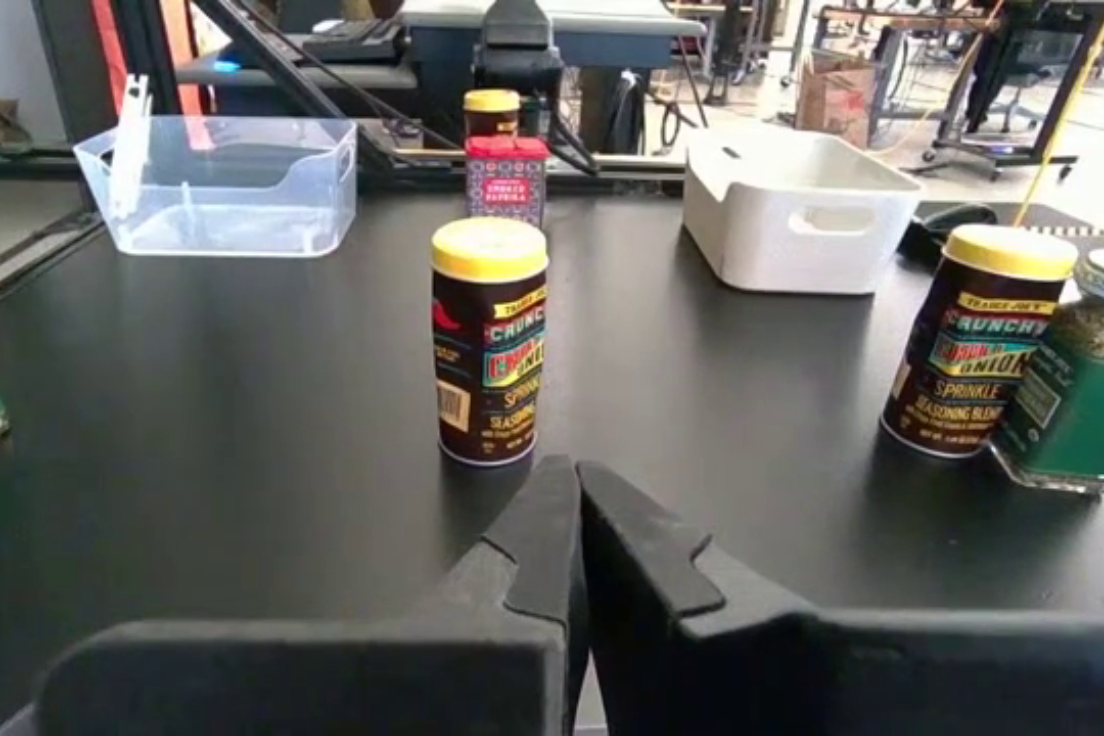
Question: Can you estimate how long the yellow-lidded jar near (487, 248) is?
Answer: approximately 11.9 centimeters

Question: Quick check: the yellow-lidded jar near (487, 248) wider than 8 centimeters?
Answer: no

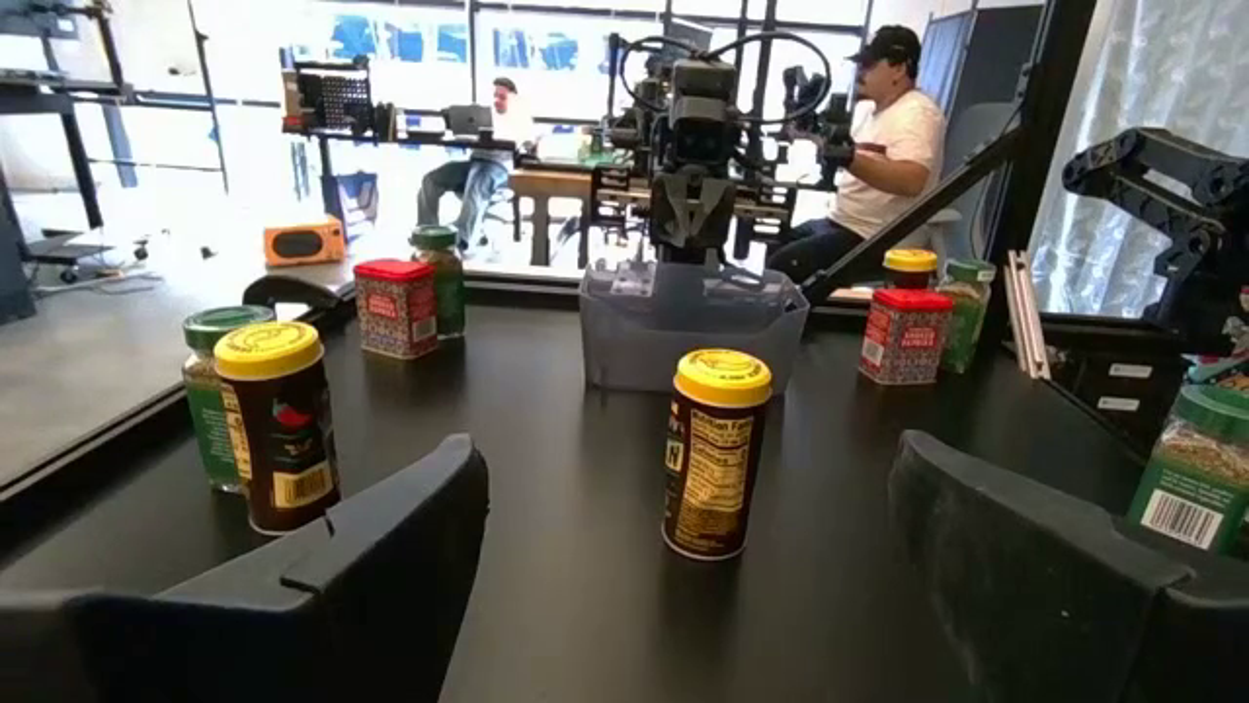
Question: Quick check: the red spice tin near (904, 338) wider than 2.9 centimeters?
Answer: yes

